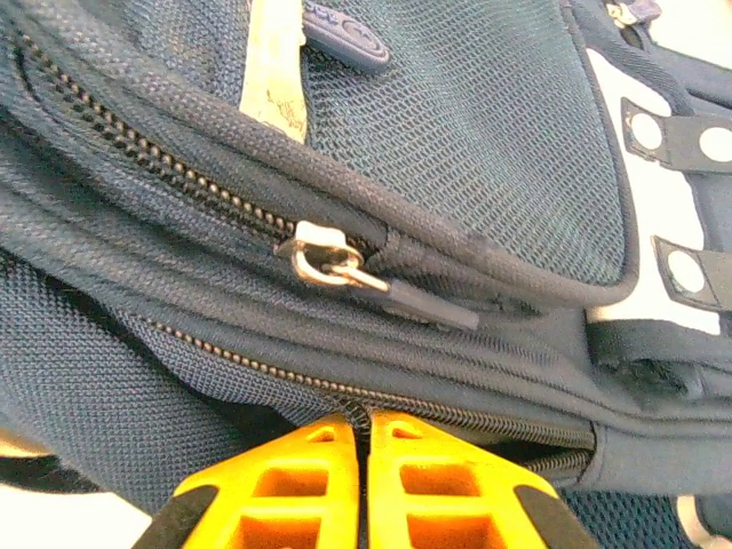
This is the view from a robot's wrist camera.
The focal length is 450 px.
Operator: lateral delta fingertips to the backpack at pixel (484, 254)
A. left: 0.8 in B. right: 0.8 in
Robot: B.
